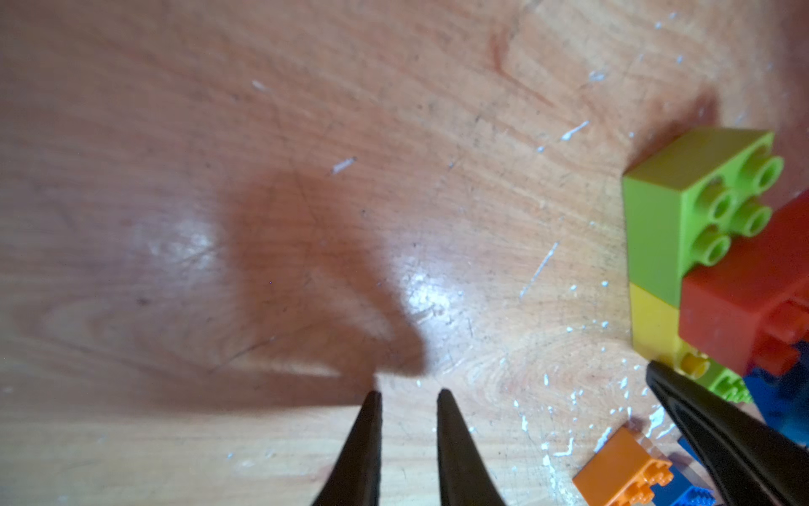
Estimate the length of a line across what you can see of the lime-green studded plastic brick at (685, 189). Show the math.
Actual size ≈ 3.4 cm
Endpoints: (654, 156), (730, 238)
Size in pixels = √((730 − 654)² + (238 − 156)²) = 112 px
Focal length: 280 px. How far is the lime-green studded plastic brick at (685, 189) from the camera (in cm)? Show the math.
Distance = focal length × actual size ÷ size in pixels = 280 × 3.4 ÷ 112 = 8.5 cm
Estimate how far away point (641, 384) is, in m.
0.163
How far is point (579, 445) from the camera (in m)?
0.170
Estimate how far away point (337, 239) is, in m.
0.073
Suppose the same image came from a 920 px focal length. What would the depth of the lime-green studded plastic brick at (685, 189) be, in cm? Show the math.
Distance = focal length × actual size ÷ size in pixels = 920 × 3.4 ÷ 112 = 27.9 cm
